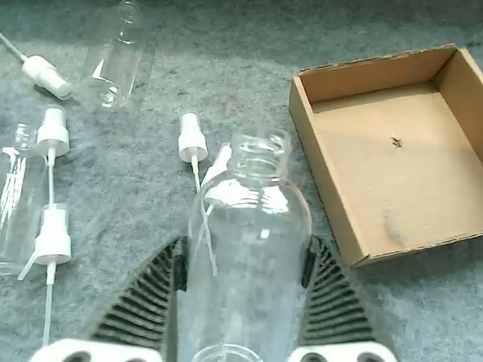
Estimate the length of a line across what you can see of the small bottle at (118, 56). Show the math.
True size: about 5.4 cm
Edge pixels: (89, 48), (139, 62)
Apparent size = sqrt((139 - 89)^2 + (62 - 48)^2) = 52 px
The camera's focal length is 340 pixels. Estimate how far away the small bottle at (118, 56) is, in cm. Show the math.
Distance = focal length * true size / apparent size = 340 * 5.4 / 52 = 35.3 cm
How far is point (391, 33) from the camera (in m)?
0.360
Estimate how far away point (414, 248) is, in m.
0.228
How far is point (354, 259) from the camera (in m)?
0.234
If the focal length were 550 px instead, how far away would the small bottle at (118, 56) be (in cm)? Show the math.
Distance = focal length * true size / apparent size = 550 * 5.4 / 52 = 57.1 cm
